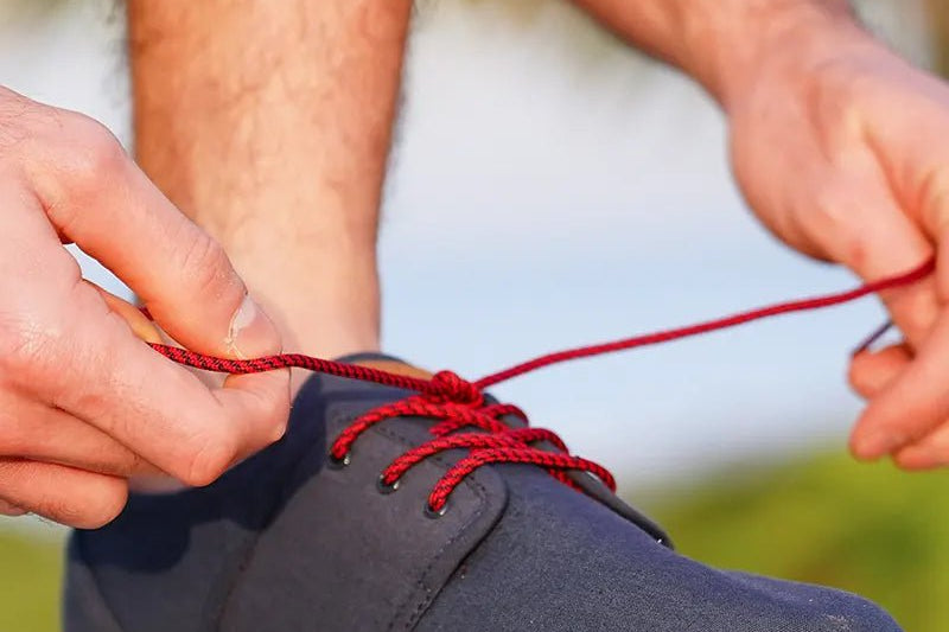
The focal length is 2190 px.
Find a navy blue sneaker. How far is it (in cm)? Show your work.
Pixel: (415, 541)
Opposite edges: (77, 535), (896, 624)
Size in pixels = √((896 - 77)² + (624 - 535)²) = 824 px
Actual size ≈ 25.5 cm
Depth = focal length · actual size / size in pixels = 2190 · 25.5 / 824 = 67.8 cm
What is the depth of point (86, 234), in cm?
56.9
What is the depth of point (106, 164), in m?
0.567
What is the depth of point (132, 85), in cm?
79.6
